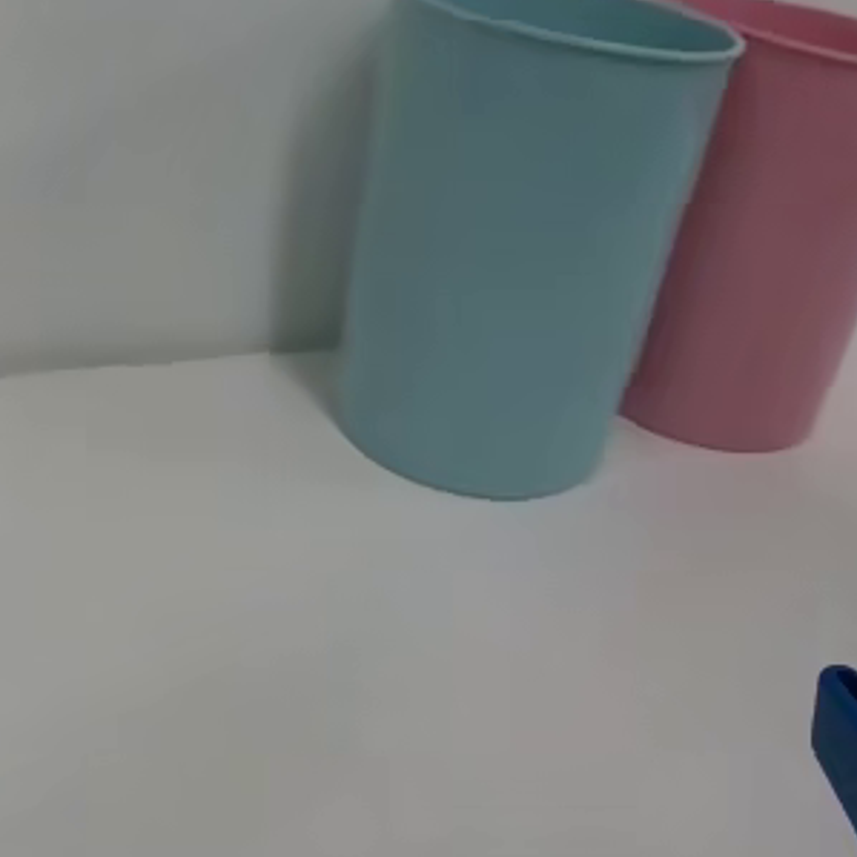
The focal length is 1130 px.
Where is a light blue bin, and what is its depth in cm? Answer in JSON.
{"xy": [523, 193], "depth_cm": 48.4}
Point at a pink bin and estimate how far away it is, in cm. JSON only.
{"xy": [809, 161], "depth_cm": 56.5}
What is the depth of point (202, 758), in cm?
37.4
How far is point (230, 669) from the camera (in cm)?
41.5
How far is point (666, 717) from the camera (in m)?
0.425
